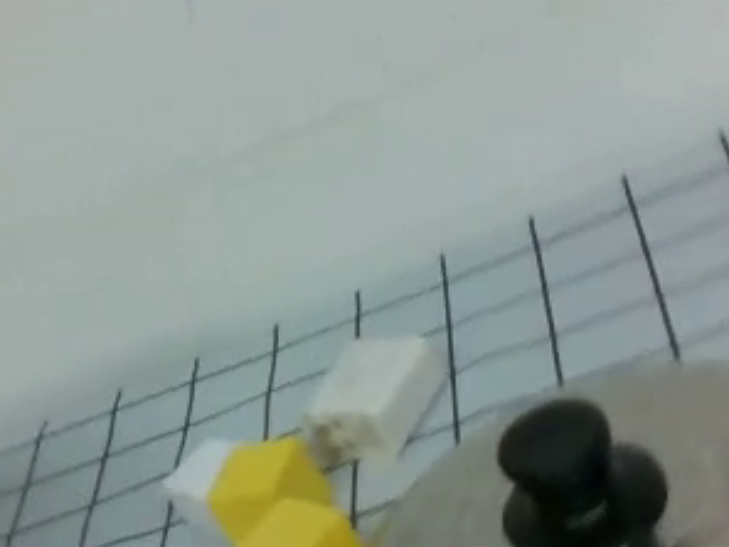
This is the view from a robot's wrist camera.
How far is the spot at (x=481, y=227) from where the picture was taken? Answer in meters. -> 0.801 meters
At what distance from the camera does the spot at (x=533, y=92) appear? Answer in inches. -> 30.2 inches
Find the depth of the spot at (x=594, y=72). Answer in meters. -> 0.761 meters
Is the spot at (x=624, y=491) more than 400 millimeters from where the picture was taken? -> yes
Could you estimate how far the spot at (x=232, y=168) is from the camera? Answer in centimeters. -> 78.6 centimeters
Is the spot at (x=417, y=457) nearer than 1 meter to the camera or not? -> yes
